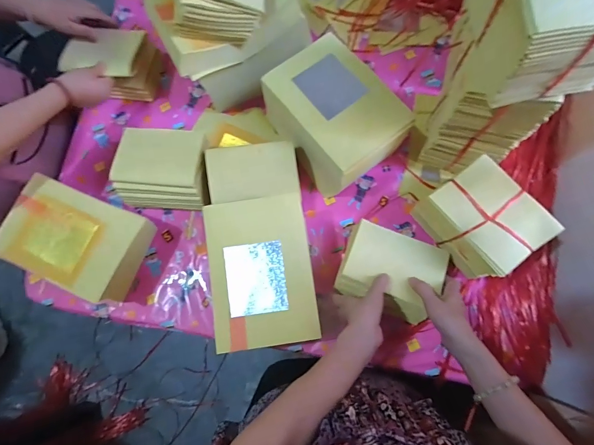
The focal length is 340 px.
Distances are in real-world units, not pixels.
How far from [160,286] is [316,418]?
0.413 meters

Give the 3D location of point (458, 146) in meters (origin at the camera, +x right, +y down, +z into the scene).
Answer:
(0.282, -0.132, 0.587)

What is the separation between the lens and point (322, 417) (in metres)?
0.383

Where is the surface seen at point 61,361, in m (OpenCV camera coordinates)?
(-0.944, 0.559, 1.353)

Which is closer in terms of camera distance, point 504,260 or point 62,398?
point 504,260

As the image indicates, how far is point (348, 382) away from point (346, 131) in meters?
0.389

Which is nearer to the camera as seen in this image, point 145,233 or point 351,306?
point 351,306

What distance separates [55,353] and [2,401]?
24.0 cm

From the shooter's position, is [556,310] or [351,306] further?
[556,310]

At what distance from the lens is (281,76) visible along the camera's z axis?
1.941ft

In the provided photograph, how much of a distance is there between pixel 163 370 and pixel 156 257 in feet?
2.857

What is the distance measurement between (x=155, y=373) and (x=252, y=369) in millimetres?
384

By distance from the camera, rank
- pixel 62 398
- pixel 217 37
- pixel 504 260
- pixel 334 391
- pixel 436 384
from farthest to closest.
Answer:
pixel 62 398 > pixel 436 384 > pixel 217 37 > pixel 504 260 > pixel 334 391

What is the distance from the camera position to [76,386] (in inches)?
52.67

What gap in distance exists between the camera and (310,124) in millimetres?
571

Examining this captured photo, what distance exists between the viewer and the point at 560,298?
57.9 cm

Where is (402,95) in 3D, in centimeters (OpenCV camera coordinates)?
(23.0, -27.5, 73.4)

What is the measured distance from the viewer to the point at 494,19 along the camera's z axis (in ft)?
1.285

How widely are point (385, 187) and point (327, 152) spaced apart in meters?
0.181

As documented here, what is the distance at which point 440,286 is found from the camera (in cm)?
56.0

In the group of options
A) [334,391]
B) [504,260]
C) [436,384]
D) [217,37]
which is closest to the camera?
[334,391]

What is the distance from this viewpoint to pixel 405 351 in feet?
1.977

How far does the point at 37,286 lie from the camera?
66.7cm
